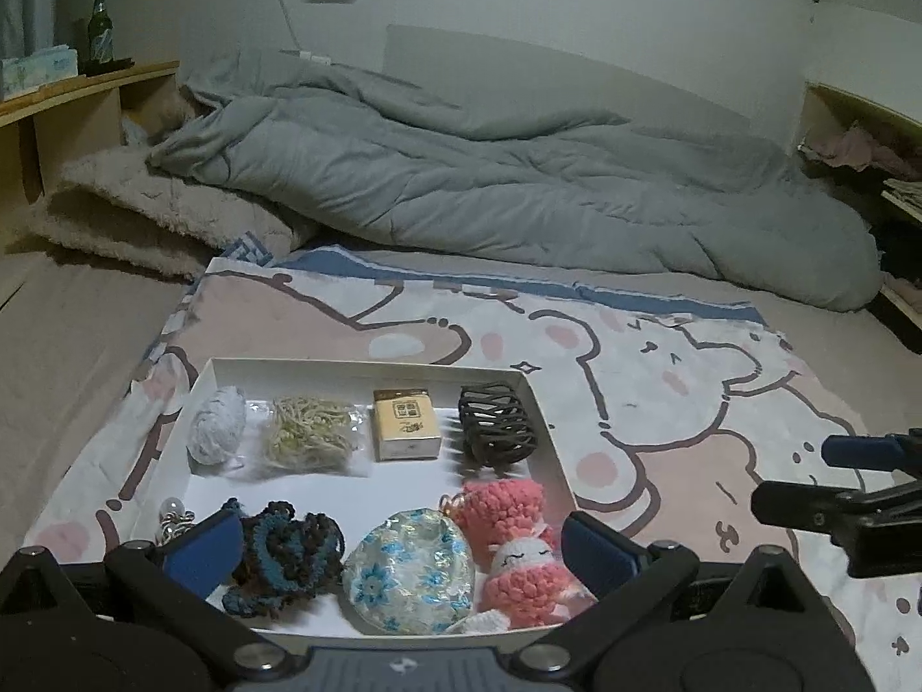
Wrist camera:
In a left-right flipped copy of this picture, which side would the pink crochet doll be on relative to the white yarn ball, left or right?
Left.
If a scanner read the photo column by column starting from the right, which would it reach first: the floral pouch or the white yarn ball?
The floral pouch.
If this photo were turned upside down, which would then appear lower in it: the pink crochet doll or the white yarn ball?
The white yarn ball.
